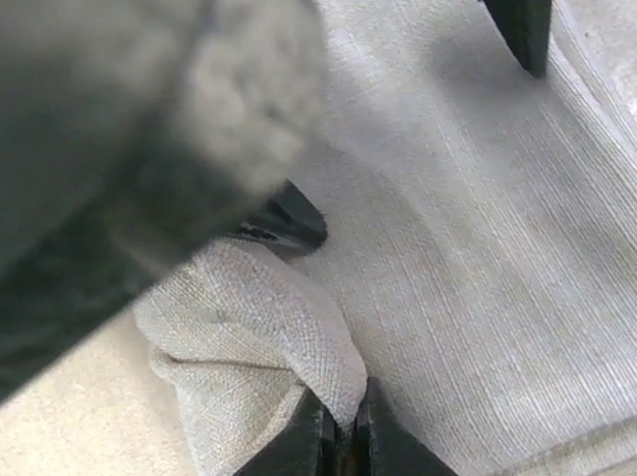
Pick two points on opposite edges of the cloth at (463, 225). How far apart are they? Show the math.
True size ≈ 14.2 cm
Opposite edges: (182, 415), (629, 114)
Size in the image = √((629 - 182)² + (415 - 114)²) = 539 px
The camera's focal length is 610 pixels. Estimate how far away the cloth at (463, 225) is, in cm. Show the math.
Depth = focal length × true size / size in the image = 610 × 14.2 / 539 = 16.1 cm
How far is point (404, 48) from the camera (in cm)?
17.9
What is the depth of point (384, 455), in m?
0.09
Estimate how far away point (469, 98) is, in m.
0.17
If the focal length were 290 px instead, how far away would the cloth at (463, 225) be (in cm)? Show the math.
Depth = focal length × true size / size in the image = 290 × 14.2 / 539 = 7.6 cm
